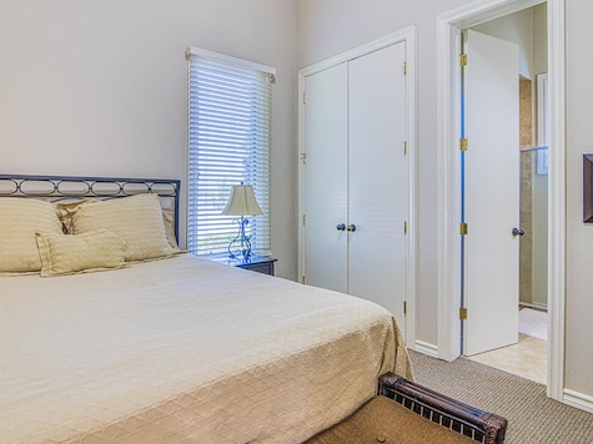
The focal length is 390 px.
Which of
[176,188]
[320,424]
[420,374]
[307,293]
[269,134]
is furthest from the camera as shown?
[269,134]

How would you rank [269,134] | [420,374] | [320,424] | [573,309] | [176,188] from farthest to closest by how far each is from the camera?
[269,134] → [176,188] → [420,374] → [573,309] → [320,424]

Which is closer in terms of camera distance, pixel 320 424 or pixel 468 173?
pixel 320 424

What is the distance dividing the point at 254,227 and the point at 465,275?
6.13 ft

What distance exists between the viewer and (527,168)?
4.27 metres

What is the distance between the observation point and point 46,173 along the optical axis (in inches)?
100

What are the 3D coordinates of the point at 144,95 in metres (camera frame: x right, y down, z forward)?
(-1.19, -0.99, 2.94)

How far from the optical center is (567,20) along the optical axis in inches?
82.5

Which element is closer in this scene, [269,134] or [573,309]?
[573,309]

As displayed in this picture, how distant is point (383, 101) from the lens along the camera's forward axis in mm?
3100

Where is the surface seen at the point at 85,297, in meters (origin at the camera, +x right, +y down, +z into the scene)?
(-0.88, 0.31, 1.60)

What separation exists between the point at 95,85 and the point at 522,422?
3374 millimetres

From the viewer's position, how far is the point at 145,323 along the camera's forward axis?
4.22 feet

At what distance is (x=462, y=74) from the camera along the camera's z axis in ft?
9.19

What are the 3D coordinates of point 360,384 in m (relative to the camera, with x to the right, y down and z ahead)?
(0.22, 0.58, 1.40)

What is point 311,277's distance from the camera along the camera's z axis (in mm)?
3861

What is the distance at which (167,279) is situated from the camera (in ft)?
6.34

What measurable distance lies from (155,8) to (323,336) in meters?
2.92

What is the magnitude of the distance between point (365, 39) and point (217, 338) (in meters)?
2.92

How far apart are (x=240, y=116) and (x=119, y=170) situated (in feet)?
3.91

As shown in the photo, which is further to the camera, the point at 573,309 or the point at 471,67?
the point at 471,67

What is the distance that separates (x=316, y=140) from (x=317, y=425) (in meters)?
2.87

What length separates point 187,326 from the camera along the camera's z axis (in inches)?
49.5
